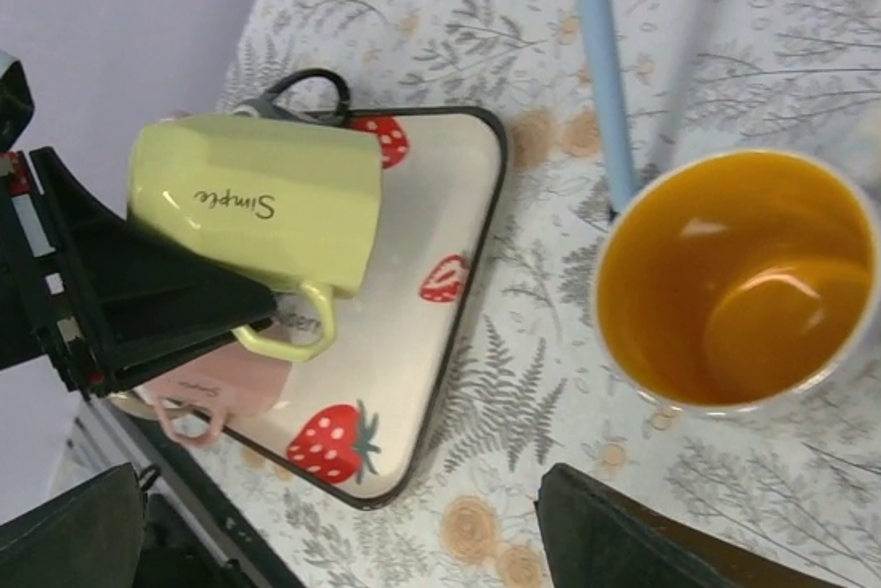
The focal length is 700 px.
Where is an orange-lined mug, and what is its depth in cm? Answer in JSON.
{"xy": [745, 293], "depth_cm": 31.3}
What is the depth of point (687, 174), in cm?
23.3
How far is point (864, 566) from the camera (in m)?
0.278
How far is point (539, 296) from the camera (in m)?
0.400
